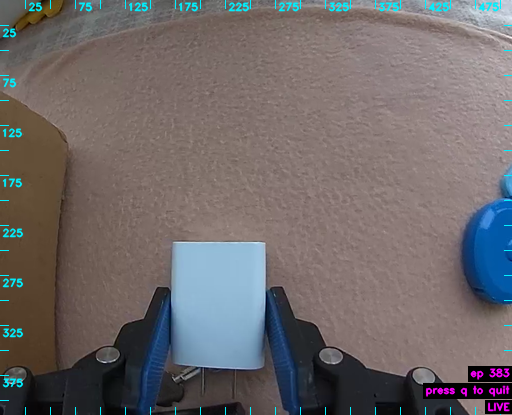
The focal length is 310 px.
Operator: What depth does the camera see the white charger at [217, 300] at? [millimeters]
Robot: It's about 106 millimetres away.
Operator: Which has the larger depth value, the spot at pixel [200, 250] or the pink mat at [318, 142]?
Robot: The pink mat at [318, 142] is further.
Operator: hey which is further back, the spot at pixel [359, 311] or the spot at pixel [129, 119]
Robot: The spot at pixel [129, 119] is the farther one.
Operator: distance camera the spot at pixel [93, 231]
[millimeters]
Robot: It's 143 millimetres away.
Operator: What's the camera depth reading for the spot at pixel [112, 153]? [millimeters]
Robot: Maybe 152 millimetres.
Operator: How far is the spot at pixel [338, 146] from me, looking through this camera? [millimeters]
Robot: That's 143 millimetres.
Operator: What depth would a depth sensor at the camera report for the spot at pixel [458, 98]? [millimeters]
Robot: 144 millimetres or so.
